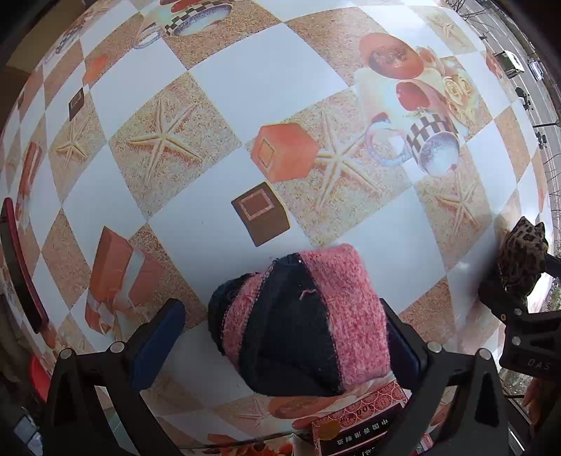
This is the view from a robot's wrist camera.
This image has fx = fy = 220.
1. the depth at the spot at (x=155, y=176)?
About 10 cm.
2. From where this photo was taken, how far away is the spot at (x=308, y=117)?
About 9 cm.
3. What's the distance from my viewpoint to the spot at (x=257, y=305)?
About 8 cm.
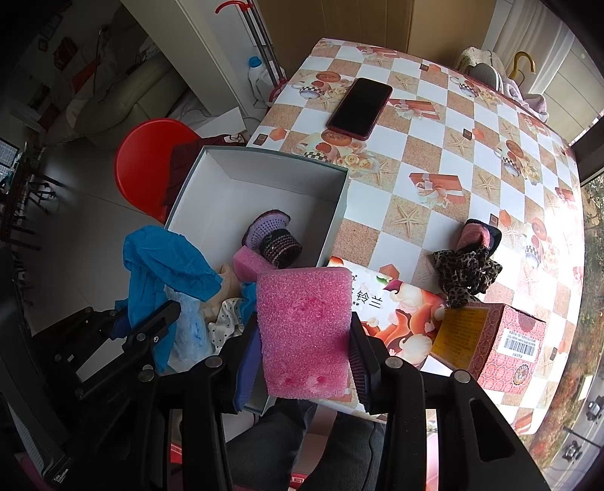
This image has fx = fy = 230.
4. the depth at the spot at (x=466, y=291)?
About 23 cm.
5. From where this photo was taken, how far away is the spot at (x=340, y=336)?
About 10 cm.
6. What's the distance from my viewpoint to the spot at (x=382, y=162)?
About 33 cm.
